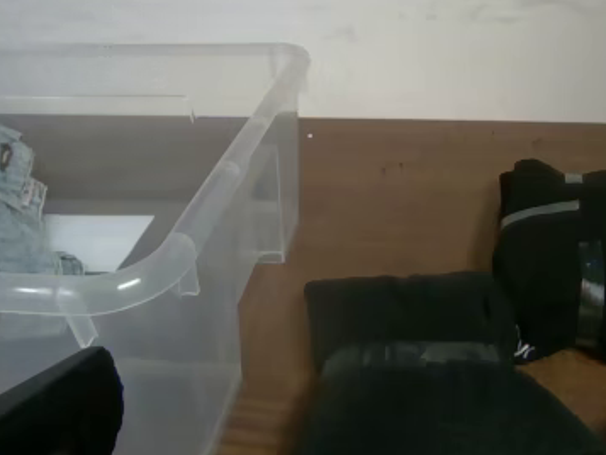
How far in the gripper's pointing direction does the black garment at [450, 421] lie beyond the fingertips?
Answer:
0.101 m
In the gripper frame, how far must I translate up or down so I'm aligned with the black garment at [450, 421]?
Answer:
down 0.126 m
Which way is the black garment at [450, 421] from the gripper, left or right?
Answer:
right
